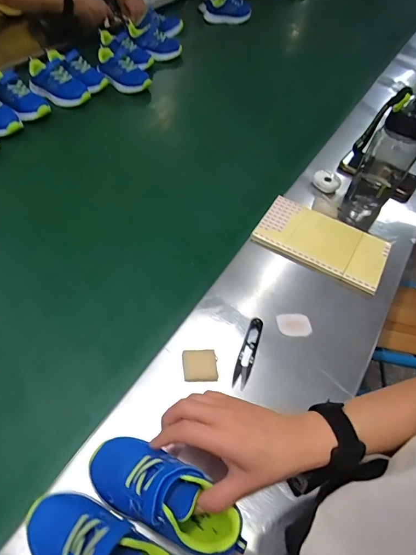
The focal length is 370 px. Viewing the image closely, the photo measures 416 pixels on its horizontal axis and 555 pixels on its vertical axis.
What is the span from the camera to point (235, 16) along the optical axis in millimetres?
1278

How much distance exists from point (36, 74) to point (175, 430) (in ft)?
2.921

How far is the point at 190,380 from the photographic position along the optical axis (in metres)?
0.476

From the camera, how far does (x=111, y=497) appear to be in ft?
1.159

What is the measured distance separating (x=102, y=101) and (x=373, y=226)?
2.341 ft

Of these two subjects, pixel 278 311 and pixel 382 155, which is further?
pixel 382 155

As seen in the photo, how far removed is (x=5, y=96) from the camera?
785 millimetres

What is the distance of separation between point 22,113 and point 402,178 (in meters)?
0.793

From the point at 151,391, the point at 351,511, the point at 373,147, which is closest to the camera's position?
the point at 351,511

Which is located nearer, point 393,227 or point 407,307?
point 393,227

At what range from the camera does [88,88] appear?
873 millimetres

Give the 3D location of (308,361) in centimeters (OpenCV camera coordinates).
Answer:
(13.7, 11.5, 51.6)

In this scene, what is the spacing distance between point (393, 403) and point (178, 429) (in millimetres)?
215

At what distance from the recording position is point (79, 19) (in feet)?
3.249

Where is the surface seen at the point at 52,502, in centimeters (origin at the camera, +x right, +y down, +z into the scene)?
(-15.1, 21.8, 35.4)

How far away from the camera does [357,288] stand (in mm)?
597

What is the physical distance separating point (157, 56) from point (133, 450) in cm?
104.4

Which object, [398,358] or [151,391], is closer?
[151,391]

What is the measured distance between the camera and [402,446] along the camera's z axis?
0.354 m

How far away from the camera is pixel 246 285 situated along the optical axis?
1165 mm

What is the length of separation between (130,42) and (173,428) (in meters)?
1.037

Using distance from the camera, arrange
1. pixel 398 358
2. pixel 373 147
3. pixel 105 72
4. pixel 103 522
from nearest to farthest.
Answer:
pixel 103 522, pixel 373 147, pixel 398 358, pixel 105 72

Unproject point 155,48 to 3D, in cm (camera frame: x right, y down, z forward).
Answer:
(-15.1, -64.8, 103.7)
